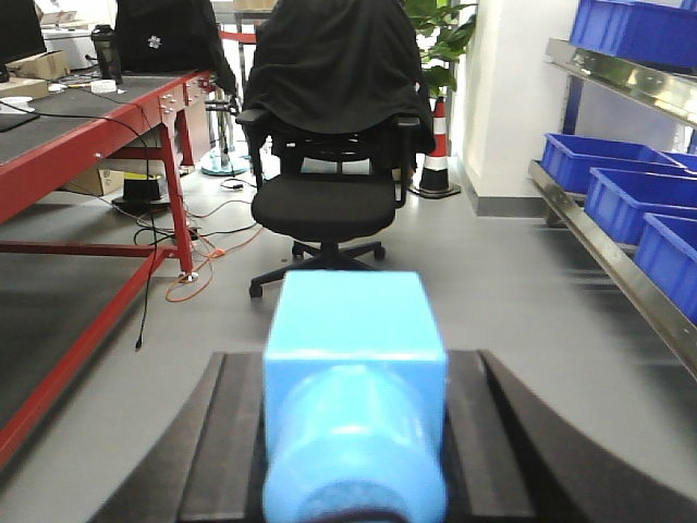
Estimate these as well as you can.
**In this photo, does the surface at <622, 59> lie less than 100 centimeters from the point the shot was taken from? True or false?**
False

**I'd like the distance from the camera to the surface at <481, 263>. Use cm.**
231 centimeters

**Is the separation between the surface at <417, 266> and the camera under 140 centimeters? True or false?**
False

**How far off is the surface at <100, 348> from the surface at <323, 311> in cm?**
193 centimeters

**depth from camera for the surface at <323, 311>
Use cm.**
9 centimeters

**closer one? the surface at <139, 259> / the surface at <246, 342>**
The surface at <246, 342>

